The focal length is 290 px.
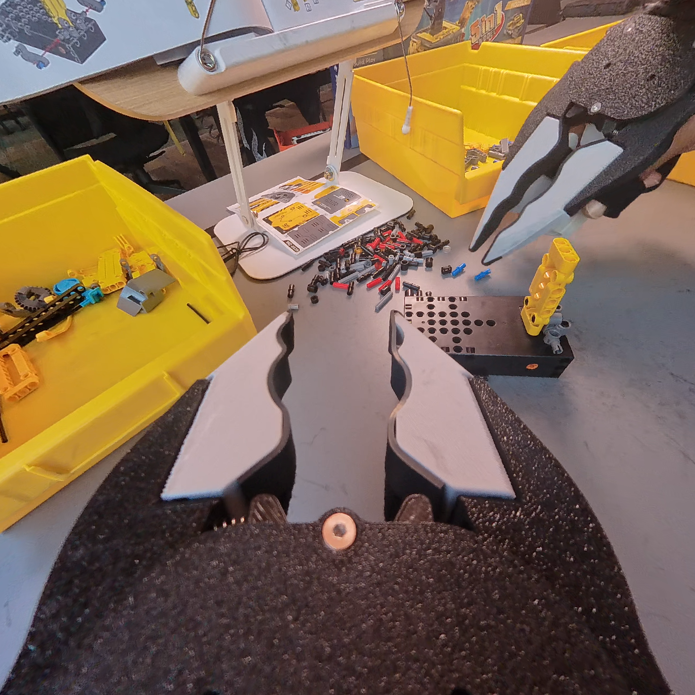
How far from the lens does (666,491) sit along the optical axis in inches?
6.00

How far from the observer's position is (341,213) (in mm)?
355

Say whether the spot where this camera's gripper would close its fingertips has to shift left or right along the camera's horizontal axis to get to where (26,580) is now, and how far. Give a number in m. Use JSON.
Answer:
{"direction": "left", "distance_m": 0.179}

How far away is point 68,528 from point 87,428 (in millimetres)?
70

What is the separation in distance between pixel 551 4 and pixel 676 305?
90.9cm

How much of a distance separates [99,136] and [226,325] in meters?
2.365

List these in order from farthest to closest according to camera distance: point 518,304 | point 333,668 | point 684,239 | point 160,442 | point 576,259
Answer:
point 684,239, point 518,304, point 576,259, point 160,442, point 333,668

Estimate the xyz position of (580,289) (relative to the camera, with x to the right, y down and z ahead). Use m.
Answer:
(0.197, -0.049, 0.247)

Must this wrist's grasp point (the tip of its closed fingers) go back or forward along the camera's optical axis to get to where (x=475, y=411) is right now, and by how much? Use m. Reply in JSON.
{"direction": "back", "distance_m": 0.070}

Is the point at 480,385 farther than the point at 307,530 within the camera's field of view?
Yes

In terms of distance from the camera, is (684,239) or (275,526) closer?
(275,526)

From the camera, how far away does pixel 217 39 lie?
0.188 metres

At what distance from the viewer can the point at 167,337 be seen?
0.267 meters

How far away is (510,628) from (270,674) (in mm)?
33

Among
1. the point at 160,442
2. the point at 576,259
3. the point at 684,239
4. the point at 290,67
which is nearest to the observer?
the point at 160,442

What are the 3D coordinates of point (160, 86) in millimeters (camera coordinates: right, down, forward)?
(-121, -169, 189)

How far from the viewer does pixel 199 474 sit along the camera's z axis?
6.5 centimetres

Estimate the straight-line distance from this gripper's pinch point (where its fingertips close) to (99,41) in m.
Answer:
0.211

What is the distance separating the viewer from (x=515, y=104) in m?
0.408

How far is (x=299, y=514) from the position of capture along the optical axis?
16.8cm

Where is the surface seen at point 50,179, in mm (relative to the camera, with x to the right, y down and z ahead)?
(-303, -171, 297)

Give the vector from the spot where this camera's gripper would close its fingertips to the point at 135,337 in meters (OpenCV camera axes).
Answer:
(-0.198, 0.005, 0.119)

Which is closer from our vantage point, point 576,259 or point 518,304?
point 576,259

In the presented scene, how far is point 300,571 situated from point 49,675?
1.38 inches

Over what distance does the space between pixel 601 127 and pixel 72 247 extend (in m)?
0.503

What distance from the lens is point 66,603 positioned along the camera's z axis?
0.152ft

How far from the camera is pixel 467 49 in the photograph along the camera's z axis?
1.475ft
